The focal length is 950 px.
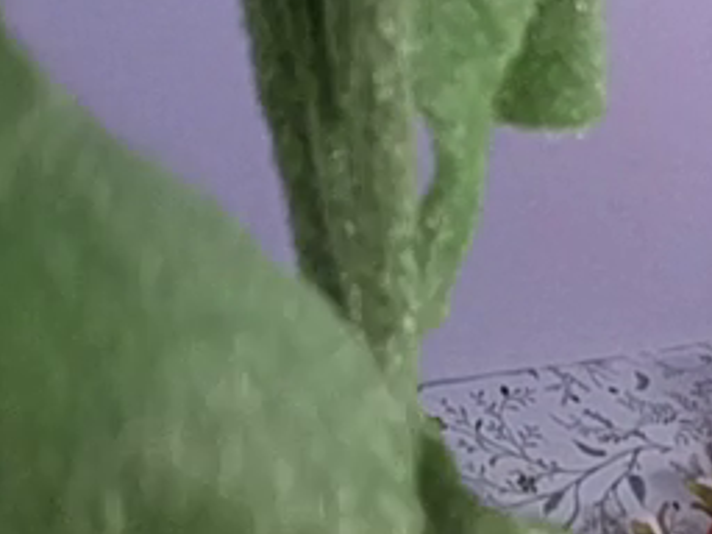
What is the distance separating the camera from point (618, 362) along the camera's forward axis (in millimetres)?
775

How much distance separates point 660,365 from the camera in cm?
78.6

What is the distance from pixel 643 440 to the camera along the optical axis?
0.693m

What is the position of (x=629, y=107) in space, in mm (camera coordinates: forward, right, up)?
(593, 179, 101)

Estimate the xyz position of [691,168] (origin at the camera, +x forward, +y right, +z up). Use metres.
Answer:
(0.669, 0.247, 0.068)

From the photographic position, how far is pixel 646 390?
754mm

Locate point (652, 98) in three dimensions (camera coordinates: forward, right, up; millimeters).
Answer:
(598, 196, 108)

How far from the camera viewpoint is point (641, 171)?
25.18 inches

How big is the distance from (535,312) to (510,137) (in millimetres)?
172

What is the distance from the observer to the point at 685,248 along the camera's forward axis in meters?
0.731

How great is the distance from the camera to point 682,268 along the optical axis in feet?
2.456

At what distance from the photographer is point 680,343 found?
0.826 metres

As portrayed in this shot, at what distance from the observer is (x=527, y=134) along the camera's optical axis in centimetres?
56.9

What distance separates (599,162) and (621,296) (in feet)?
0.508
